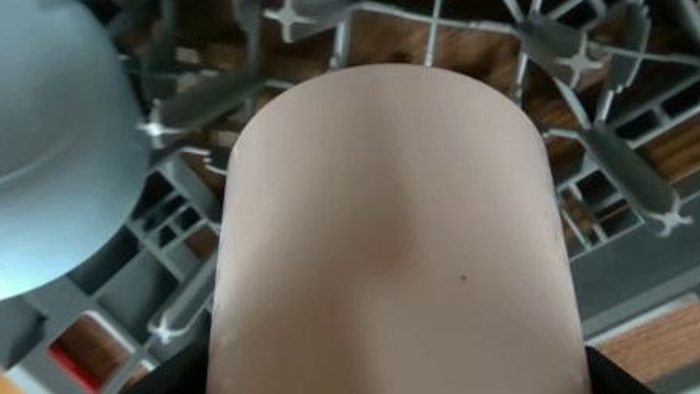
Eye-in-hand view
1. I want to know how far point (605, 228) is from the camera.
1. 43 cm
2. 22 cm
2
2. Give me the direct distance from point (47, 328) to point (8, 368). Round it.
2 cm
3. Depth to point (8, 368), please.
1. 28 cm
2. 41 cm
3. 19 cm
3
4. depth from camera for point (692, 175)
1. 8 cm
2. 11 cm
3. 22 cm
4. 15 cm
3
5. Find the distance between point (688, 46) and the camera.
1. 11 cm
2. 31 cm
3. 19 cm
3
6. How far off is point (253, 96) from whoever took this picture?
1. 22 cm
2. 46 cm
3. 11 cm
1
